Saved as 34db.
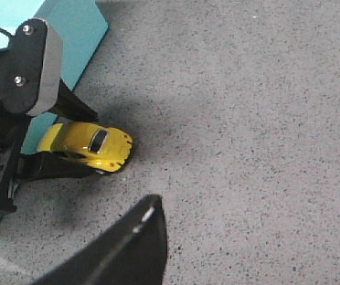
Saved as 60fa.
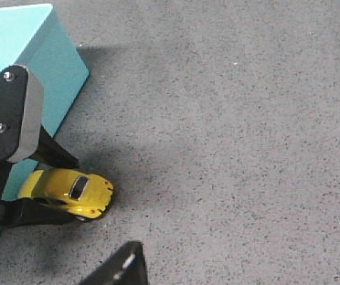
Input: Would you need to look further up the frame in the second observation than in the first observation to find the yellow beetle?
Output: No
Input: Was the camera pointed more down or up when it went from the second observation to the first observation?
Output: Down
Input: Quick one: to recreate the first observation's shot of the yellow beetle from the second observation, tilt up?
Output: No
